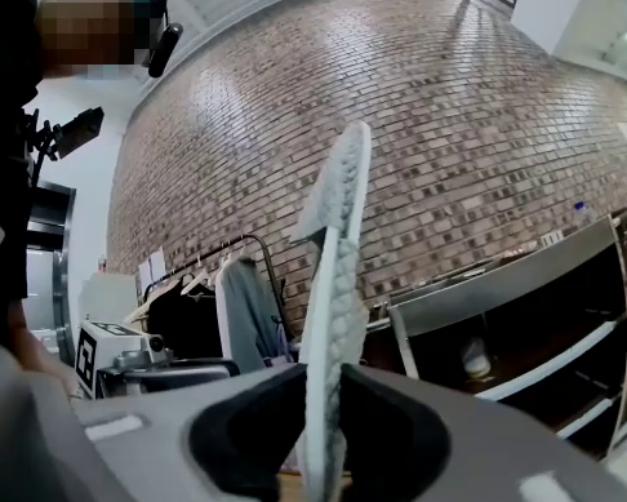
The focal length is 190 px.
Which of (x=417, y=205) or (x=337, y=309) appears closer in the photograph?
(x=337, y=309)

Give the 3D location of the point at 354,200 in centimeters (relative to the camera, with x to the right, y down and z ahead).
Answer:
(2.5, -3.1, 11.8)

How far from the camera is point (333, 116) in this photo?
107.2 cm

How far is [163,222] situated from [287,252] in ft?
4.037

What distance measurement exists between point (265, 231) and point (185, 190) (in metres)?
0.897

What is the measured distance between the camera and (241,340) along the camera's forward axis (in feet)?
1.747

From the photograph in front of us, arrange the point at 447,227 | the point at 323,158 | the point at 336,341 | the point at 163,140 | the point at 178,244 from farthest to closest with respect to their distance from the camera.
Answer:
the point at 163,140 → the point at 178,244 → the point at 323,158 → the point at 447,227 → the point at 336,341

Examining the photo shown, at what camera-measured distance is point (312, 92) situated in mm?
1157

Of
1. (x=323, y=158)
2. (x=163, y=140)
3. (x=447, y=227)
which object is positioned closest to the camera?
(x=447, y=227)

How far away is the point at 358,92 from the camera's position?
1052 mm

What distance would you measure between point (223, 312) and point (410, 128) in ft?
4.067

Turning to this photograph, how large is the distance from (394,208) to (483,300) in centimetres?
63.7

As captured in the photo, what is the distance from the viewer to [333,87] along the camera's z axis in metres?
1.115

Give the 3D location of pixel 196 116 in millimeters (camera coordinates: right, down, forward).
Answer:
(-1123, -1301, 1557)

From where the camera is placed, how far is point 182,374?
0.126 m

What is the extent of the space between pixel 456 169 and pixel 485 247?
0.411m

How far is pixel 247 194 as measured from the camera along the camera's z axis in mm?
1171

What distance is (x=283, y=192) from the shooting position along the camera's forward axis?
108.9 cm

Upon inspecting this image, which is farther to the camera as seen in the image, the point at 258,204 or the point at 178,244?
the point at 178,244

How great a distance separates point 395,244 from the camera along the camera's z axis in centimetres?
85.9

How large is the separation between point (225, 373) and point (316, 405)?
9.5 cm

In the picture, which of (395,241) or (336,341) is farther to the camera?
(395,241)

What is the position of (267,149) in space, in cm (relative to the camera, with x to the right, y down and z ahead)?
(-29.6, -65.5, 118.2)
